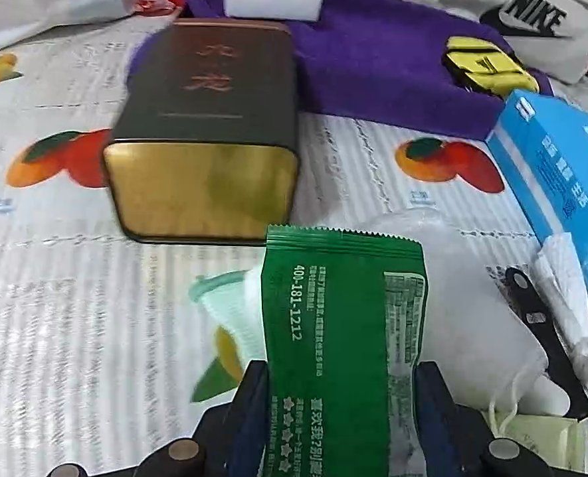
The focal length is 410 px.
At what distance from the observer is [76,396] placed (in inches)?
5.37

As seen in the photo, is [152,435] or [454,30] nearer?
[152,435]

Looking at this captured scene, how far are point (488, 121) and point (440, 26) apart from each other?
195 millimetres

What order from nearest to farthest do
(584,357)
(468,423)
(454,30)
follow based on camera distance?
(468,423) → (584,357) → (454,30)

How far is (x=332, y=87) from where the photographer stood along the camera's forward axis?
255 mm

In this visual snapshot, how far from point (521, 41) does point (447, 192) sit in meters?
0.325

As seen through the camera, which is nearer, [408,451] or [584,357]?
[408,451]

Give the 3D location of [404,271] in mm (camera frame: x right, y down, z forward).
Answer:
(36, 10, 129)

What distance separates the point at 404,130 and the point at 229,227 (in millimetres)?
158

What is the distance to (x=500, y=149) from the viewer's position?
26.5 centimetres

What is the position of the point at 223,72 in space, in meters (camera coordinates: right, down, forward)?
(-0.033, -0.076, 0.174)

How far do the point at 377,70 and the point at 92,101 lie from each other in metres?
0.198

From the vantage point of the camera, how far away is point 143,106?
0.154 meters

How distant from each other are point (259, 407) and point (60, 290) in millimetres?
120

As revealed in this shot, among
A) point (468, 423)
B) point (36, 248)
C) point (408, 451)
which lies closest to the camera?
point (468, 423)

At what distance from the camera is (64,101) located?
0.825ft

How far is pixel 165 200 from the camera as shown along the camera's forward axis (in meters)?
0.168

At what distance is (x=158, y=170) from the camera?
0.505 feet

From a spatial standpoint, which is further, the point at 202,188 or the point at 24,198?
the point at 24,198

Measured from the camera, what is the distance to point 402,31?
39.1cm

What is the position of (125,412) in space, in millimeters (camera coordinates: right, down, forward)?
(-66, 64, 136)

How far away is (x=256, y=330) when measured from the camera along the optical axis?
0.490ft

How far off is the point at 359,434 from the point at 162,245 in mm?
128
